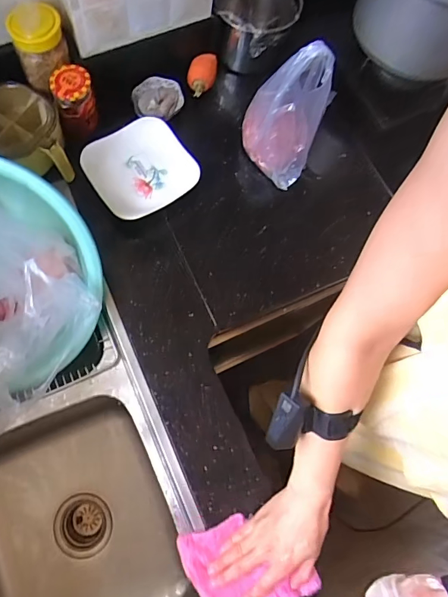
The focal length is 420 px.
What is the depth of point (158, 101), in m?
0.77
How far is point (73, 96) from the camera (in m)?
0.68
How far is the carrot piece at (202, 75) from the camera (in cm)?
79.2
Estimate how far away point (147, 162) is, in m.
0.72
